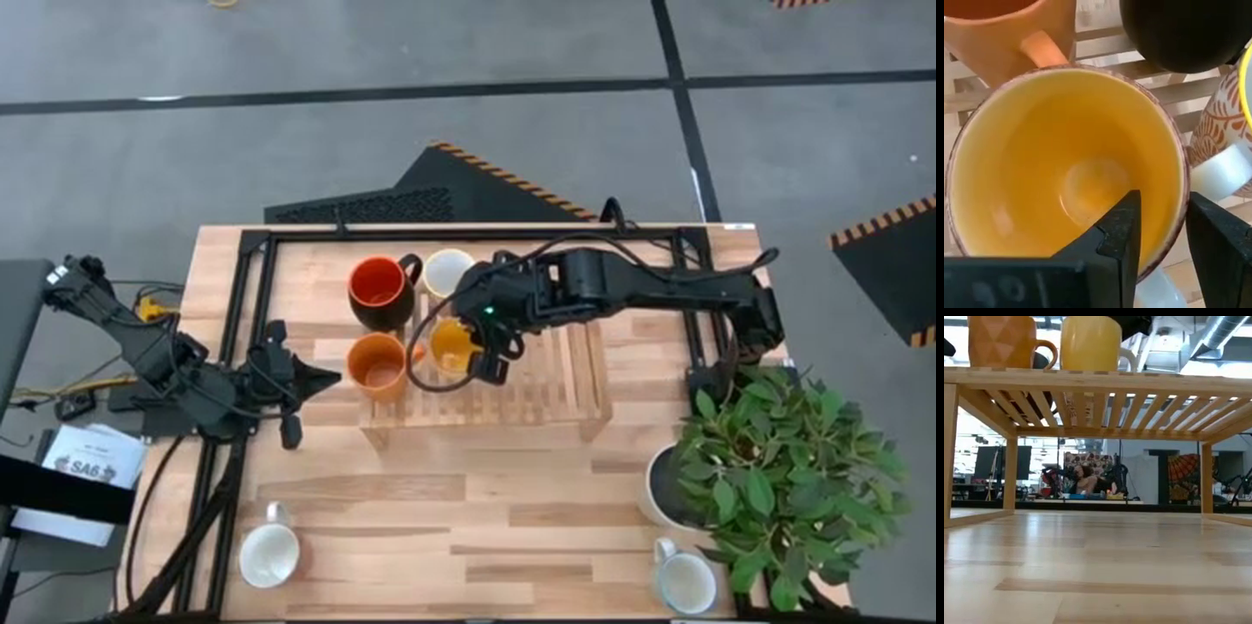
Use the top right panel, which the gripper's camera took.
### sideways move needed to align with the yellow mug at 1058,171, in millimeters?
left 54 mm

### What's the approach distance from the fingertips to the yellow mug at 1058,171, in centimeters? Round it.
about 4 cm

